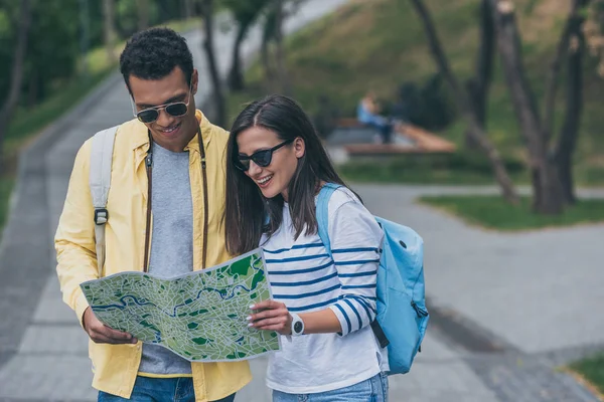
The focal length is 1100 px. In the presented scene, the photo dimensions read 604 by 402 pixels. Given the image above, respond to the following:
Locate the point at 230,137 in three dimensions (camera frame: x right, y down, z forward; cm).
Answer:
(-21, -19, 323)

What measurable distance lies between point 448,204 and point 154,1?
116 feet

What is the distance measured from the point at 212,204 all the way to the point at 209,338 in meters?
0.42

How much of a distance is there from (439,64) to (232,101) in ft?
46.6

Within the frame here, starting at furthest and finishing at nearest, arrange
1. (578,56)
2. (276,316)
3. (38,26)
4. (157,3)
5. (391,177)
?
(157,3) → (38,26) → (391,177) → (578,56) → (276,316)

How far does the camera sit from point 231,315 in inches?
118

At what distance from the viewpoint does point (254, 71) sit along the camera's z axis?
35281 mm

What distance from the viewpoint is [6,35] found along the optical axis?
3303 centimetres

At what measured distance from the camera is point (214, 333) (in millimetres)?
3070

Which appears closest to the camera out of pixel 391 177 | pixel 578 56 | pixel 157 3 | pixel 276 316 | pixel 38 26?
pixel 276 316

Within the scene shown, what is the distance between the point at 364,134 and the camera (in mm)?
26875

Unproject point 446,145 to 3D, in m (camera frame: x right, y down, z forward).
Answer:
(3.19, -1.23, 24.27)

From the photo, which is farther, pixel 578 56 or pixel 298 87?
pixel 298 87

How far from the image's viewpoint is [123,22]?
56.1 m

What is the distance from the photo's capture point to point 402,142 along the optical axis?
1061 inches

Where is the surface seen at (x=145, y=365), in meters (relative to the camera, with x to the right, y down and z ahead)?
(-0.46, 0.49, 3.26)

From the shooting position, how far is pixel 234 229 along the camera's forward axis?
323cm

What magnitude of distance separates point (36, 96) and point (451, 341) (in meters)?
32.2

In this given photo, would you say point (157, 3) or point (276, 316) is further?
point (157, 3)

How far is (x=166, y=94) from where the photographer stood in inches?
123

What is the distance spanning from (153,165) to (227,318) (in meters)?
0.57

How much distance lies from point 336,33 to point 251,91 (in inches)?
295

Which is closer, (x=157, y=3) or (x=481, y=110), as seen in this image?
(x=481, y=110)
